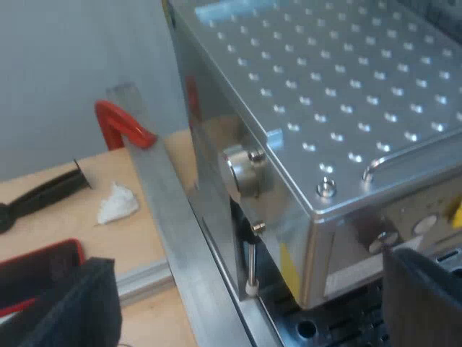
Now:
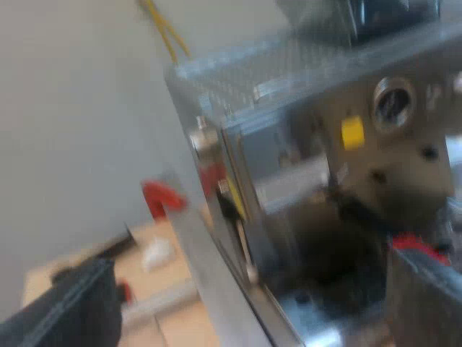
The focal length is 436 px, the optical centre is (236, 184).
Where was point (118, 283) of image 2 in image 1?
[68, 242]
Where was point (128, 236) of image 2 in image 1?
[79, 173]
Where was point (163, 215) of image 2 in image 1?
[120, 146]
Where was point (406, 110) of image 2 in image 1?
out of view
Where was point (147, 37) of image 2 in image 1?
out of view
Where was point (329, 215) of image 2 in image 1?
hidden
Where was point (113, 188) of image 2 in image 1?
[56, 101]
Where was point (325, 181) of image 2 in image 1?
hidden
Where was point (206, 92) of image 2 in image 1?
[262, 103]
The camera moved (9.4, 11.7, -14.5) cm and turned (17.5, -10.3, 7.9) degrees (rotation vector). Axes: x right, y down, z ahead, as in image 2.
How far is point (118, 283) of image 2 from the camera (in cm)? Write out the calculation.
In image 1: (68, 242)
Lens distortion: small
Without the rotation = (68, 242) rotated by (-17.5, 10.3, -7.9) degrees = (161, 400)
Shift in y = 400 - 283 = 117 px
Pixels from centre = 400 - 184 = 216 px
Depth = (focal length * move down - pixels from centre * move ahead) / shift = (436 * 11.7 - 216 * (-14.5)) / 117 = (5101.2 - (-3132)) / 117 = 8233.2 / 117 = 70.4 cm
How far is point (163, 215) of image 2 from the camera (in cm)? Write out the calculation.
In image 1: (120, 146)
Lens distortion: small
Without the rotation = (120, 146) rotated by (-17.5, 10.3, -7.9) degrees = (205, 291)
Shift in y = 291 - 215 = 76 px
Pixels from centre = 291 - 184 = 107 px
Depth = (focal length * move down - pixels from centre * move ahead) / shift = (436 * 11.7 - 107 * (-14.5)) / 76 = (5101.2 - (-1551.5)) / 76 = 6652.7 / 76 = 87.5 cm
